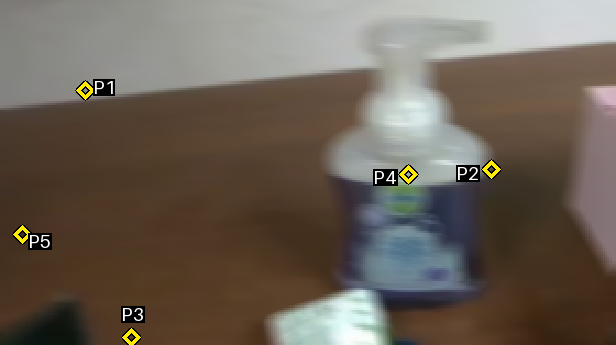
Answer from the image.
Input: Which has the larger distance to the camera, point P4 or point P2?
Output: Point P2.
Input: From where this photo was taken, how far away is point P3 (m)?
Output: 0.332 metres.
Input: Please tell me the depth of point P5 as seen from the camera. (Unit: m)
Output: 0.435 metres.
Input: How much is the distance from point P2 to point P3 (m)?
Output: 0.282 metres.
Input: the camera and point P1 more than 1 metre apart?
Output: No.
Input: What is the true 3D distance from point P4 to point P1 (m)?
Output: 0.494 metres.
